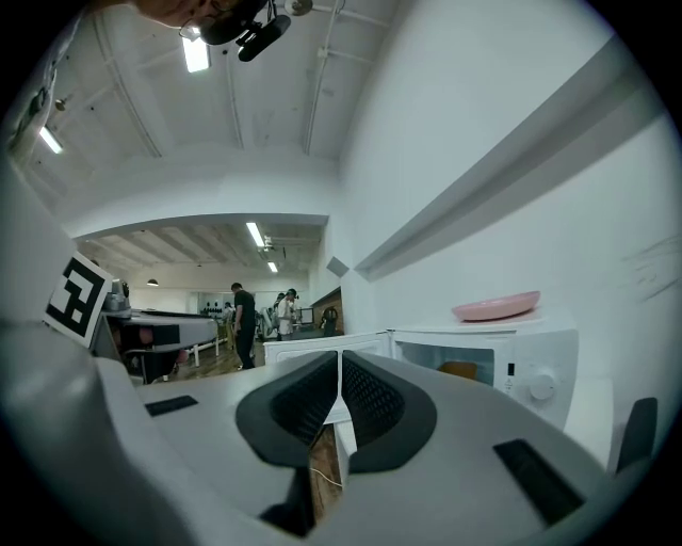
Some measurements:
Operator: Depth-wise, how much farther is the spot at pixel <341, 213> than the container seen at <457, 369> (centimeters)? Leave out the unit.
Robot: 138
Operator: Work out how far the spot at pixel <207, 269> is from the camera's viewpoint. Give it in centimeters. Leave out the unit.
Robot: 484
Operator: Who's closer to the camera, the spot at pixel <317, 151> or the spot at pixel <385, 312>?
Robot: spot at pixel <385, 312>
Operator: What's the distance between the container seen at <457, 369> and the spot at pixel <451, 241> (centimeters)? Leave out the unit.
Robot: 58
Operator: Depth estimate for the spot at pixel <451, 241>, please. Give it in centimeters. Leave out the unit.
Robot: 70
